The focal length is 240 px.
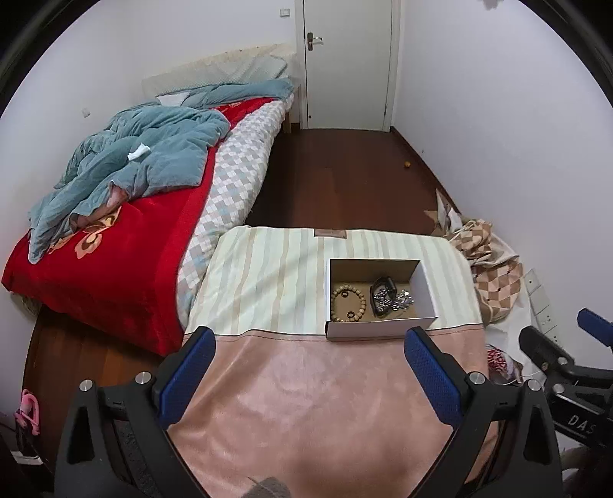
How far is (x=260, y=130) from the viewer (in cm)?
99.5

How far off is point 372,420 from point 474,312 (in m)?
0.309

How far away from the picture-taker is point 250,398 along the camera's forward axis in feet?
1.072

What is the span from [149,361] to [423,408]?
3.235 ft

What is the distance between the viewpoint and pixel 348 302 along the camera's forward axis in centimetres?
43.9

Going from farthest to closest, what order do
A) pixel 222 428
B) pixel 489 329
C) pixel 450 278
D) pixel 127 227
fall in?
pixel 489 329 → pixel 127 227 → pixel 450 278 → pixel 222 428

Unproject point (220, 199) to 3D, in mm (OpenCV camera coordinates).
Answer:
(-249, -172, 625)

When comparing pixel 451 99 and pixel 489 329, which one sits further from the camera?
pixel 451 99

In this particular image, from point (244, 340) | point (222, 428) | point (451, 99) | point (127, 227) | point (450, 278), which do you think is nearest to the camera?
point (222, 428)

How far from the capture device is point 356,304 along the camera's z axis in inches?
17.12

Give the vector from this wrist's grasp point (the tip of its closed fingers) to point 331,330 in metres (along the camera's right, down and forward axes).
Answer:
(0.037, 0.079, 0.237)

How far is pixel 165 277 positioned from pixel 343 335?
0.368 meters

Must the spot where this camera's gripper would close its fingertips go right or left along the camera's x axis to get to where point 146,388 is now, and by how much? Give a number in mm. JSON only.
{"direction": "left", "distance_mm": 58}

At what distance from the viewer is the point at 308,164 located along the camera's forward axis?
5.483 ft

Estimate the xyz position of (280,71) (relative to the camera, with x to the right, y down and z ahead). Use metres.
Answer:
(-0.241, -1.642, 1.561)

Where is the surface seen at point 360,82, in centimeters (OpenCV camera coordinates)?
(50.4, -170.6, 175.1)

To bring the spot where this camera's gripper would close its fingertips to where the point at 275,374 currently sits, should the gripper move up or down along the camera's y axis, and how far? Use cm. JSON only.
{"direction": "down", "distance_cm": 15.4}

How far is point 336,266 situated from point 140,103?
2.740 meters

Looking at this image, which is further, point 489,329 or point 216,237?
point 489,329

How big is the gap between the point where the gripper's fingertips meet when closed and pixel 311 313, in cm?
30.3

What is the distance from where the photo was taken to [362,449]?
269 millimetres

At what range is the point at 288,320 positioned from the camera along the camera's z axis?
41.6 cm

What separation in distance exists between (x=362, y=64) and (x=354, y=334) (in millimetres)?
2341

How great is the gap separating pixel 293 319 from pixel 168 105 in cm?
216.9

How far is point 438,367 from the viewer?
3.02 inches

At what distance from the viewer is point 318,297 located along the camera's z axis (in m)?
0.445

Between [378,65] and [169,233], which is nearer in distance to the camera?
[169,233]
